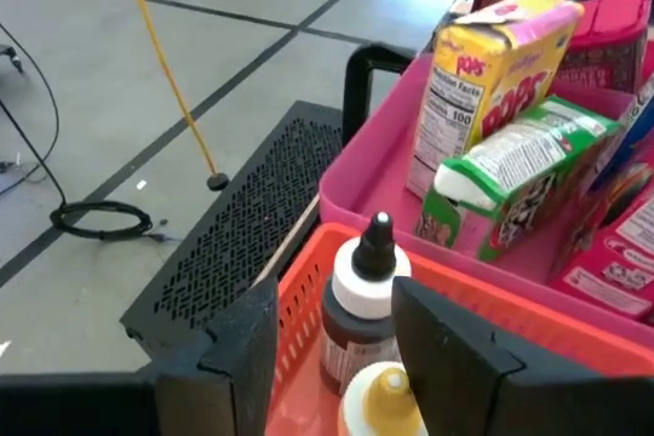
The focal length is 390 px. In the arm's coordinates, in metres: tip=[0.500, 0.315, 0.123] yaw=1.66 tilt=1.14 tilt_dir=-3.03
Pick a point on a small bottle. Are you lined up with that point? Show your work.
Small bottle: at (359, 334)
Spot straight below the gripper: (328, 424)
Error right in the image ≈ 0.009 m
Error up in the image ≈ 0.005 m
Image right, in the arm's axes = (cos(yaw), sin(yaw)) = (cos(1.66), sin(1.66)) = (-0.089, 0.996)
Image up, in the arm's axes = (-sin(yaw), cos(yaw)) = (-0.996, -0.089)
Move = error right * image right + error up * image up = 0.009 * (-0.089, 0.996) + 0.005 * (-0.996, -0.089) = (-0.006, 0.009) m
Goal = tip + move = (0.500, 0.315) + (-0.006, 0.009) = (0.494, 0.324) m
Length of the move = sqrt((-0.006)^2 + 0.009^2) = 0.011 m
Lined up (within 0.02 m)? 0.011 < 0.02, so yes
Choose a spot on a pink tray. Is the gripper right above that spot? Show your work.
Pink tray: at (361, 182)
Spot straight below the gripper: (328, 424)
Error right in the image ≈ 0.028 m
Error up in the image ≈ 0.137 m
Image right, in the arm's axes = (cos(yaw), sin(yaw)) = (cos(1.66), sin(1.66)) = (-0.089, 0.996)
Image up, in the arm's axes = (-sin(yaw), cos(yaw)) = (-0.996, -0.089)
Move = error right * image right + error up * image up = 0.028 * (-0.089, 0.996) + 0.137 * (-0.996, -0.089) = (-0.139, 0.016) m
Goal = tip + move = (0.500, 0.315) + (-0.139, 0.016) = (0.361, 0.331) m
Length of the move = sqrt((-0.139)^2 + 0.016^2) = 0.140 m
Lined up (within 0.02 m)? 0.140 >= 0.02, so no
